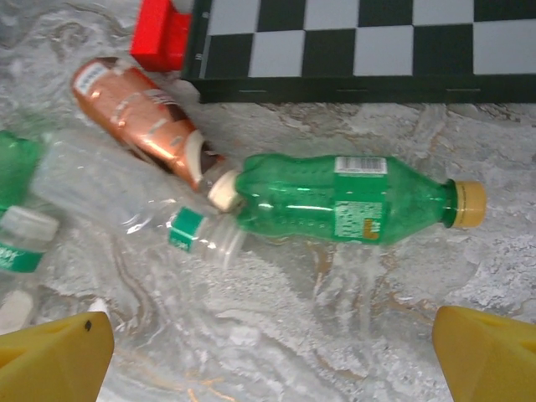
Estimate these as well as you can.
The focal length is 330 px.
### If the robot must leave behind whichever item appears nearer the bottom of the photo, which of the red block at pixel 161,33 or the copper-brown bottle at pixel 118,96 does it take? Answer in JSON.
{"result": "the red block"}

### Would it be incorrect to say the red block at pixel 161,33 sits farther from the lens than the green bottle at pixel 369,200? Answer in JSON.
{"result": "no"}

### If only the right half of the picture were blacked out, would the copper-brown bottle at pixel 118,96 be mostly blacked out too? Answer in JSON.
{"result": "no"}

### After mirroring the image horizontally, which of the two has the larger x coordinate, the green bottle at pixel 369,200 or the red block at pixel 161,33? Answer in JSON.
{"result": "the red block"}

### Which fits the blank to make this false, closer to or farther from: 'the green bottle at pixel 369,200 is ___ the camera than the red block at pixel 161,33'? Answer in JSON.
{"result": "farther from"}

### Which side of the image, left or right, is nearer to the copper-brown bottle at pixel 118,96? Answer in JSON.
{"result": "left"}

